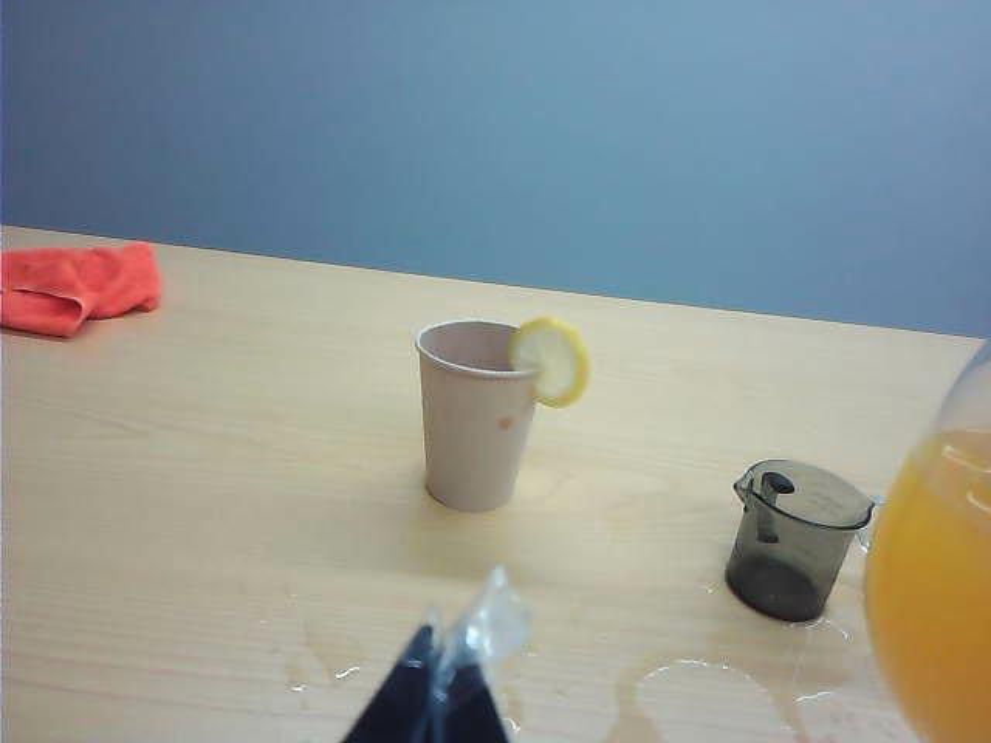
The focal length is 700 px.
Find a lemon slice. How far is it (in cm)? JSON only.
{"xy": [553, 361], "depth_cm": 36.1}
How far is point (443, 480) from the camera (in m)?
0.400
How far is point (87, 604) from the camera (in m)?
0.311
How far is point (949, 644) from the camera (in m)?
0.147
